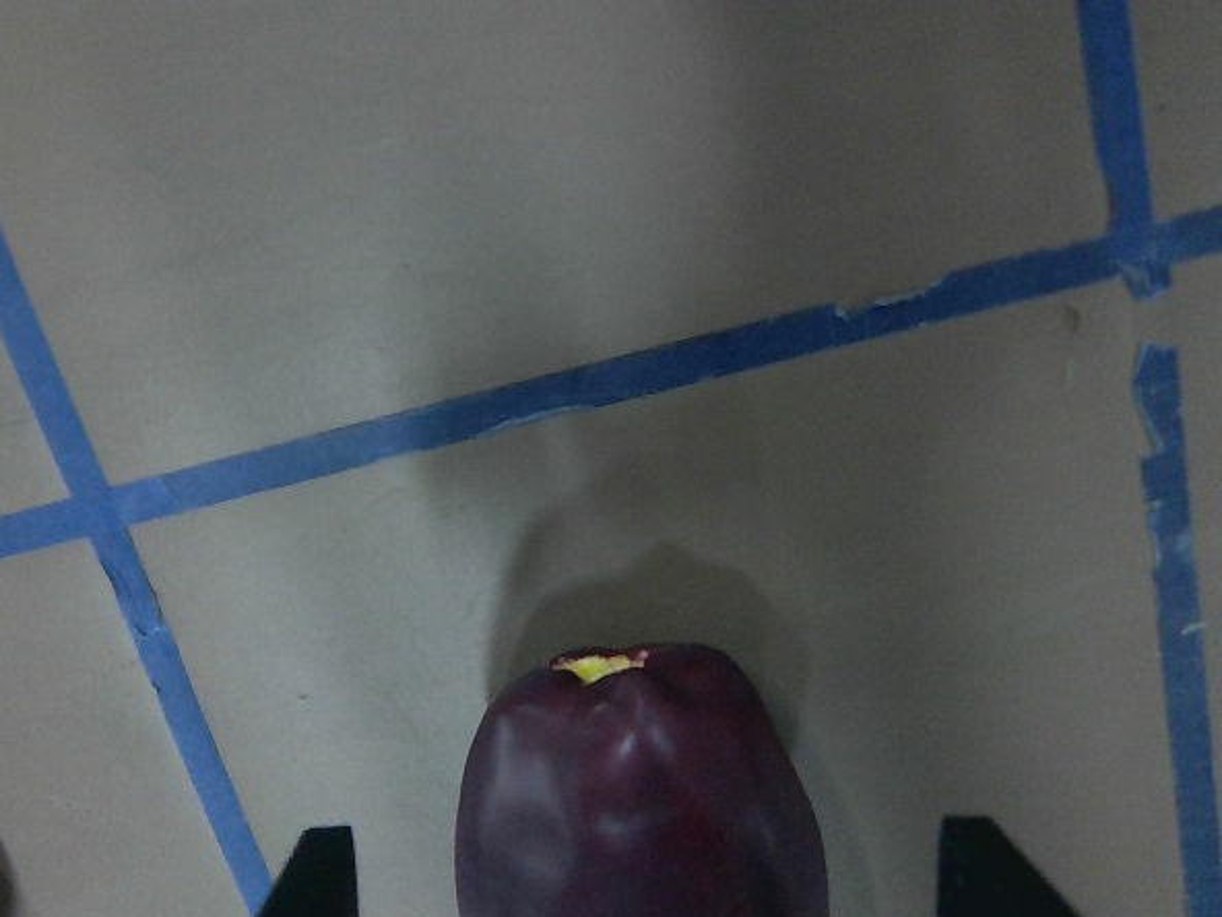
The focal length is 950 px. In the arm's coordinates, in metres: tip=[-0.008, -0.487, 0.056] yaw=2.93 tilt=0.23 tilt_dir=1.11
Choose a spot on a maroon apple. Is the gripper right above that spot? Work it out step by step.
Maroon apple: at (642, 827)
Where the gripper would land: (640, 829)
Offset right in the image ≈ 0.000 m
Offset up in the image ≈ 0.000 m
Image right, in the arm's axes = (cos(yaw), sin(yaw)) = (cos(2.93), sin(2.93)) = (-0.978, 0.210)
Image up, in the arm's axes = (-sin(yaw), cos(yaw)) = (-0.210, -0.978)
Move = offset right × image right + offset up × image up = 0.000 × (-0.978, 0.210) + 0.000 × (-0.210, -0.978) = (0.000, 0.000) m
Target = tip + move = (-0.008, -0.487) + (0.000, 0.000) = (-0.008, -0.487) m
Length of the move = √(0.000² + 0.000²) = 0.000 m
Lined up (within 0.02 m)? 0.000 < 0.02, so yes
